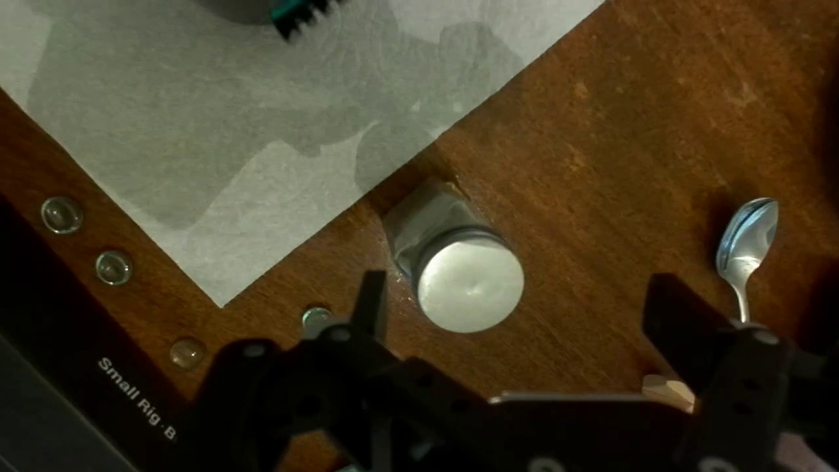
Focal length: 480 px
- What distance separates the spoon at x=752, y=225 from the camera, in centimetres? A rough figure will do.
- In camera coordinates, the spoon at x=752, y=225 has a depth of 30 cm.
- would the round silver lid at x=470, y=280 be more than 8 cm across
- No
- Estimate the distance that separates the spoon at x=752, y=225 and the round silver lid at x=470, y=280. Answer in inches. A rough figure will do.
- As the crow flies, the spoon at x=752, y=225 to the round silver lid at x=470, y=280 is 9 in.
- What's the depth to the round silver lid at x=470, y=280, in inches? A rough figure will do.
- The camera is separated from the round silver lid at x=470, y=280 by 7 in.
